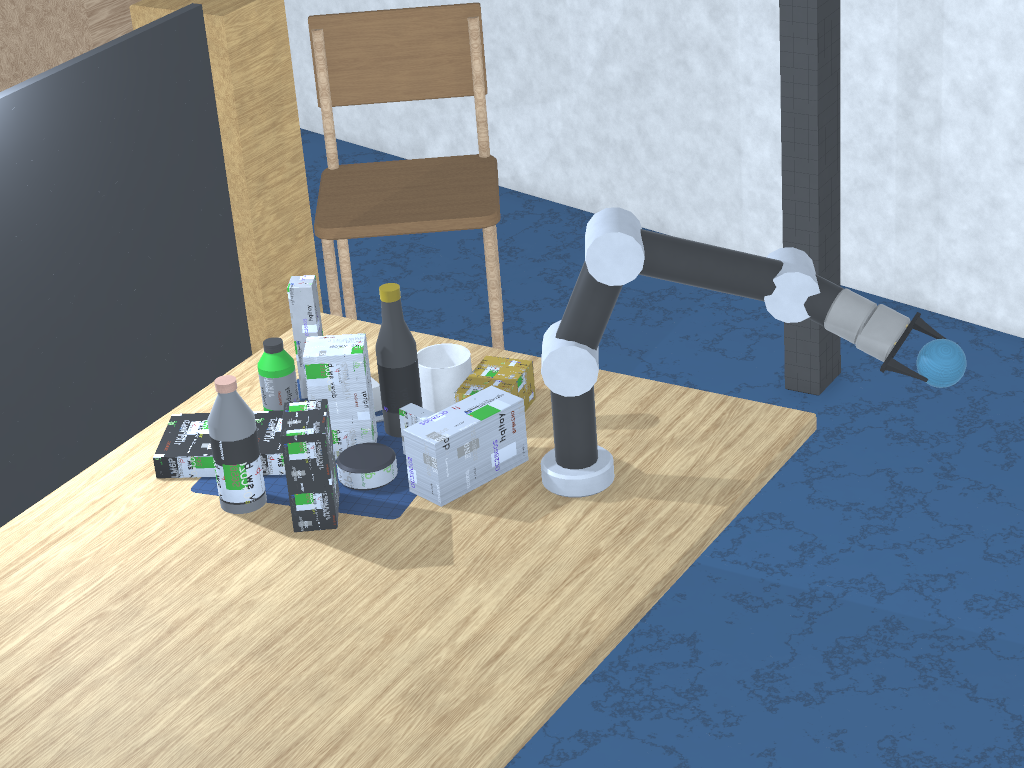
### Estimate the distance between the camera and the ball seen at 941,363. I need it in m. Number only.
2.84

### Give the depth of the box seen at 342,386 relative to the camera. I need it in m. Number only.
3.02

### which of the spot at 603,359 and the bottle seen at 396,360 does the camera see from farther away
spot at 603,359

### depth from camera for the spot at 549,486
I need it in m. Number only.
2.94

### Please report the distance between the lens and the spot at 436,430. I need it in m. Number only.
2.92

### Please report the distance between the lens and the spot at 570,421. I need it in m. Number only.
2.90

